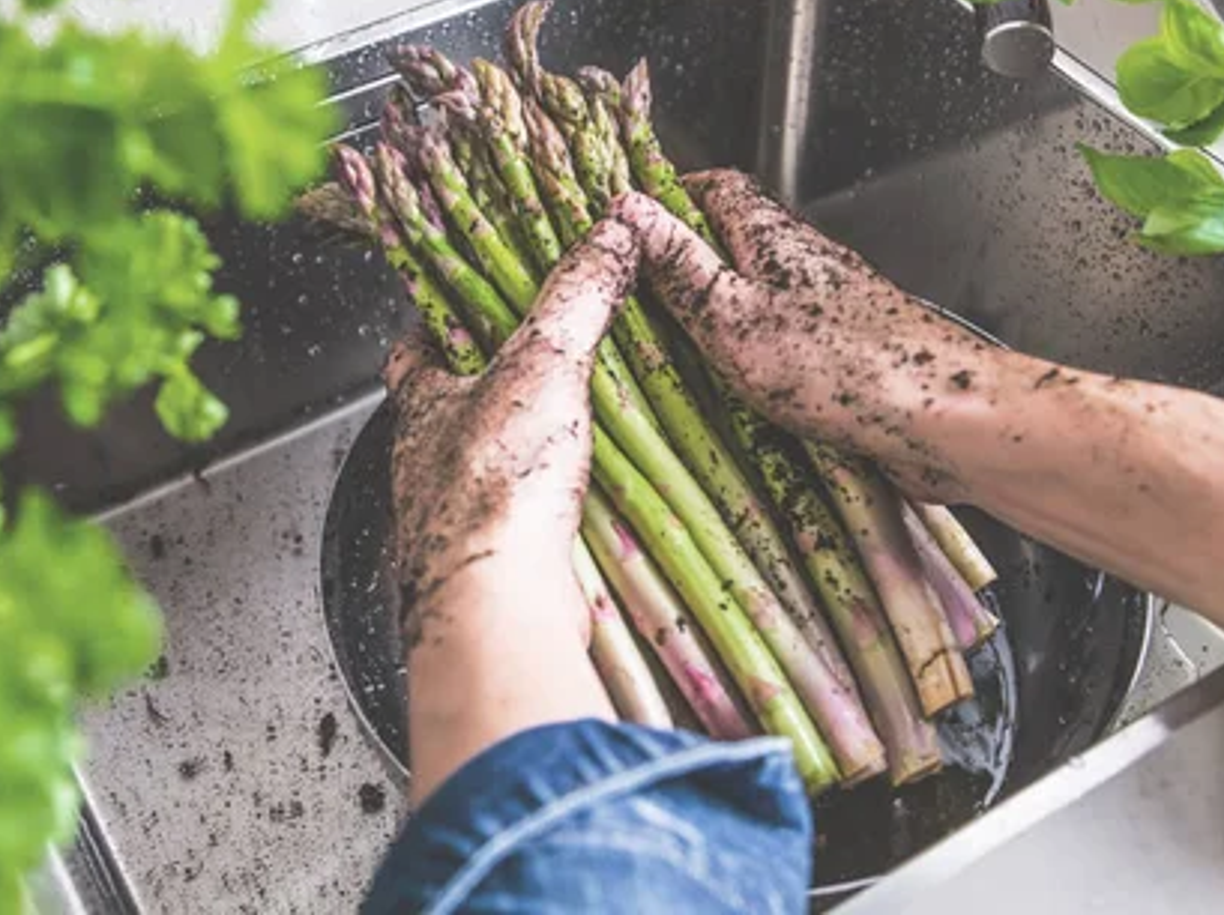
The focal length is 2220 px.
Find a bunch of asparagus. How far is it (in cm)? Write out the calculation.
Pixel: (674, 453)
Opposite edges: (399, 52), (914, 775)
Size in pixels = sqrt((914 - 399)^2 + (775 - 52)^2) = 888 px
Physical size: about 23.5 cm
Depth = focal length * physical size / size in pixels = 2220 * 23.5 / 888 = 58.8 cm
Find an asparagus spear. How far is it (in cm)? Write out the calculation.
Pixel: (653, 444)
Opposite edges: (474, 67), (863, 772)
Size in pixels = sqrt((863 - 474)^2 + (772 - 67)^2) = 805 px
Physical size: about 21.0 cm
Depth = focal length * physical size / size in pixels = 2220 * 21.0 / 805 = 57.9 cm
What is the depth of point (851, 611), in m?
0.574
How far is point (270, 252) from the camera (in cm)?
64.9
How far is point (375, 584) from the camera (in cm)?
62.2
